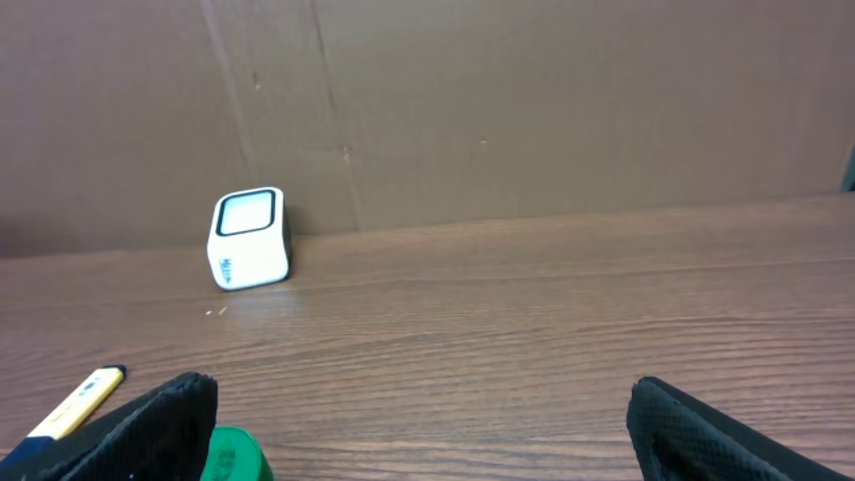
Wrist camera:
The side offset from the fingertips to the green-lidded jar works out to 9.0 cm left.
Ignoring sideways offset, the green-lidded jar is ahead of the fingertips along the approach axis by 7.0 cm.
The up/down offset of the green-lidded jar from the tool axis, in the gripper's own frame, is 11.2 cm down.
